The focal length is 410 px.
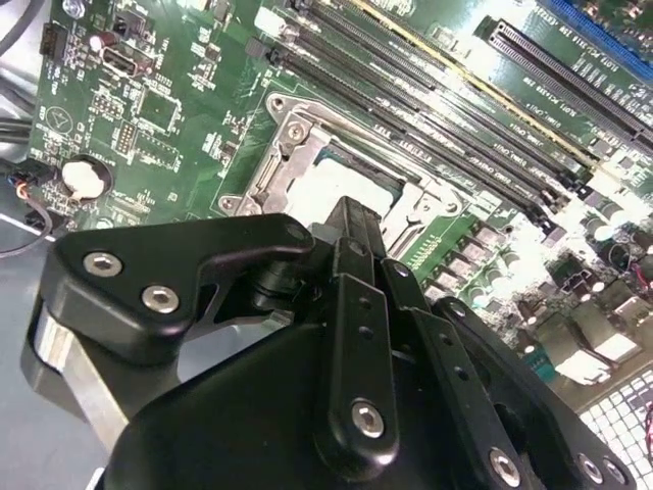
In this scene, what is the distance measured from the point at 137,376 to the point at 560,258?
0.209 meters

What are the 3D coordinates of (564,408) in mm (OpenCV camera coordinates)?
(57, 40, 95)

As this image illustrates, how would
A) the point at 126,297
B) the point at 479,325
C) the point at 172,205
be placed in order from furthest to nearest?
1. the point at 172,205
2. the point at 479,325
3. the point at 126,297

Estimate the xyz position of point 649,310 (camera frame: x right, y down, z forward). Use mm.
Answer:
(165, 35, 203)

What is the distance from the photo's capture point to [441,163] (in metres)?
0.185

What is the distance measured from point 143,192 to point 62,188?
4.3 centimetres

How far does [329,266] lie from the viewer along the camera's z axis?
117mm

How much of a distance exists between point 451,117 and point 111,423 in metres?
0.163

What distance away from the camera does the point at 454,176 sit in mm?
188

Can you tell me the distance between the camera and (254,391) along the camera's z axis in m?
0.069

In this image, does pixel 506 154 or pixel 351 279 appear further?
pixel 506 154

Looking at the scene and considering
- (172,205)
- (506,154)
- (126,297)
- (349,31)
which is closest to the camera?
(126,297)

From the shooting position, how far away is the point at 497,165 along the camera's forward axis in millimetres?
183

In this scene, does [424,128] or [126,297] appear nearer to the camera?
[126,297]

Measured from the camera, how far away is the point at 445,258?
213 millimetres

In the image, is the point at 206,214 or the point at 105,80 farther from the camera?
the point at 206,214

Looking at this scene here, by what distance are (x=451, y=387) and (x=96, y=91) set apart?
18.9cm

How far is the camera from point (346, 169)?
0.602 ft

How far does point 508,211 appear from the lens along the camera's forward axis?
197mm

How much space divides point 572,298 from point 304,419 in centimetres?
20.9

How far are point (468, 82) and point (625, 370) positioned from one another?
16.5cm

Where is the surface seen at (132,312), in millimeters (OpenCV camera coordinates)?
(-32, 12, 67)

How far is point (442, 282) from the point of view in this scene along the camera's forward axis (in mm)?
213
